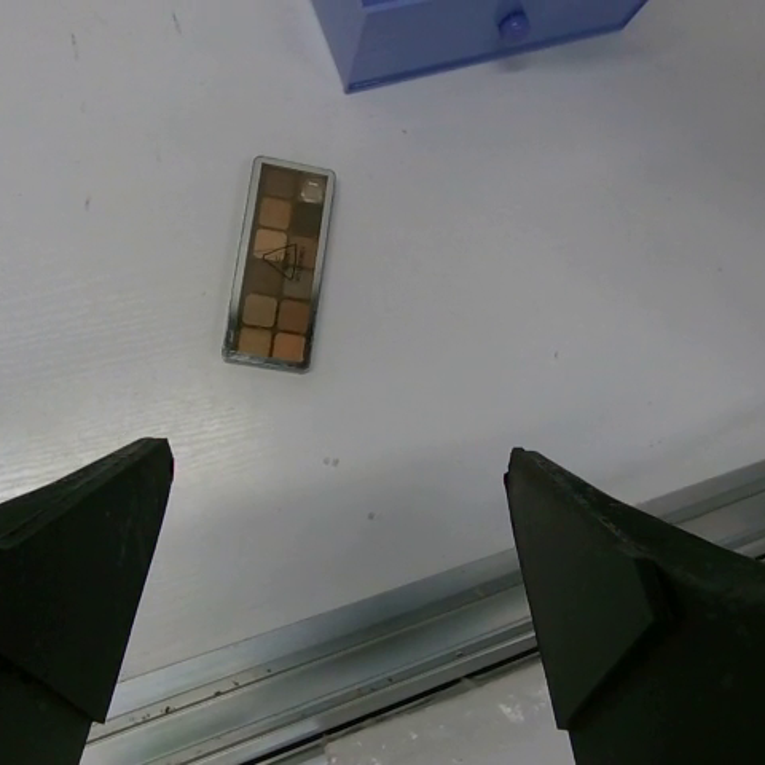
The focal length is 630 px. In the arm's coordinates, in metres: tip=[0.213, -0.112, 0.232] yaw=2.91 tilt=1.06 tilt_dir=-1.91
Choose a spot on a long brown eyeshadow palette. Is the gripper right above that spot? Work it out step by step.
Long brown eyeshadow palette: pixel (281, 263)
Going straight down, the gripper lands at: (278, 480)
Error right in the image ~ -0.002 m
Error up in the image ~ 0.130 m
Image right, in the arm's axes = (cos(yaw), sin(yaw)) = (cos(2.91), sin(2.91)) = (-0.973, 0.230)
Image up, in the arm's axes = (-sin(yaw), cos(yaw)) = (-0.230, -0.973)
Move = error right * image right + error up * image up = -0.002 * (-0.973, 0.230) + 0.130 * (-0.230, -0.973) = (-0.028, -0.127) m
New position = tip + move = (0.213, -0.112) + (-0.028, -0.127) = (0.185, -0.239) m
Distance to move = sqrt((-0.028)**2 + (-0.127)**2) = 0.130 m
Lined up (within 0.02 m)? 0.130 >= 0.02, so no
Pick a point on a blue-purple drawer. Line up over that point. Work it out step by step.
Blue-purple drawer: pixel (383, 40)
Going straight down, the gripper lands at: (278, 480)
Error right in the image ~ 0.052 m
Error up in the image ~ 0.258 m
Image right, in the arm's axes = (cos(yaw), sin(yaw)) = (cos(2.91), sin(2.91)) = (-0.973, 0.230)
Image up, in the arm's axes = (-sin(yaw), cos(yaw)) = (-0.230, -0.973)
Move = error right * image right + error up * image up = 0.052 * (-0.973, 0.230) + 0.258 * (-0.230, -0.973) = (-0.110, -0.239) m
New position = tip + move = (0.213, -0.112) + (-0.110, -0.239) = (0.103, -0.351) m
Distance to move = sqrt((-0.110)**2 + (-0.239)**2) = 0.263 m
Lined up before the move (within 0.02 m)? 0.263 >= 0.02, so no
